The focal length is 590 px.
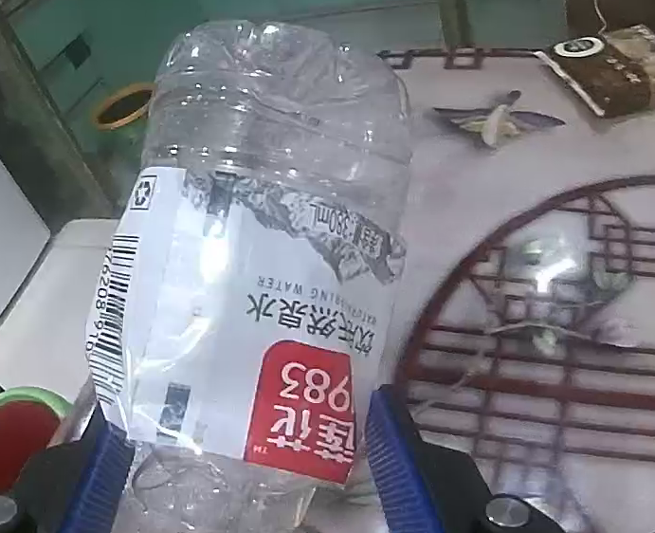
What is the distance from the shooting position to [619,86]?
0.475 m

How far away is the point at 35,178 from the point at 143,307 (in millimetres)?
2035

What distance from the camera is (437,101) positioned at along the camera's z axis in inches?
22.72

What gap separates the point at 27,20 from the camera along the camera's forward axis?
5.495ft

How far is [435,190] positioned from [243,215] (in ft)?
1.333

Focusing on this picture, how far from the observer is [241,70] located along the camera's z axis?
0.108 metres

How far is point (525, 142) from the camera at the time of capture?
502 mm

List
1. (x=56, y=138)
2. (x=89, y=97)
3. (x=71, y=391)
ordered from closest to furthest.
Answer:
(x=71, y=391), (x=56, y=138), (x=89, y=97)

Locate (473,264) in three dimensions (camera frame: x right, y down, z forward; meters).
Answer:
(0.109, -0.002, 0.425)

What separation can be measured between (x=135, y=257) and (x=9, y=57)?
1.758 metres

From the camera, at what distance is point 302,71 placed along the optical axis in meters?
0.111

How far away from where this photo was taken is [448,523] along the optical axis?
80 millimetres

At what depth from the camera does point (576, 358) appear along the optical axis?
350mm

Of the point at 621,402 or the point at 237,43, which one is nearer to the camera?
the point at 237,43

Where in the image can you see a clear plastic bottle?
(248, 340)

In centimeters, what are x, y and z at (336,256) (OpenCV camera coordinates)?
(0.2, -0.2, 10.6)

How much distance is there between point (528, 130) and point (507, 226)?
0.419ft
